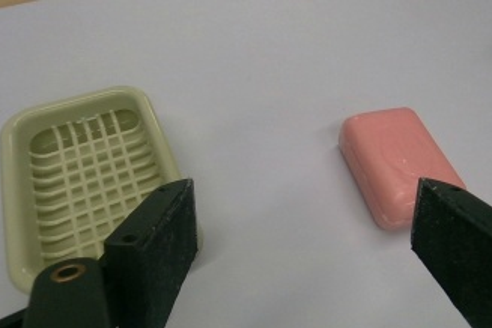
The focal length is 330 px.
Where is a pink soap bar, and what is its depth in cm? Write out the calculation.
Position in the image: (391, 152)
Edge pixels: (358, 185), (431, 136)
Apparent size = √((431 - 358)² + (185 - 136)²) = 88 px
Real size ≈ 5.6 cm
Distance from the camera = focal length · real size / apparent size = 330 · 5.6 / 88 = 21.0 cm
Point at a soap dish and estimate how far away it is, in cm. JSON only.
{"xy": [88, 160], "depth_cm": 19.8}
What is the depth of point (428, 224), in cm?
9.3
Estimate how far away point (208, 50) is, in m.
0.28
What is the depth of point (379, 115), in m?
0.21
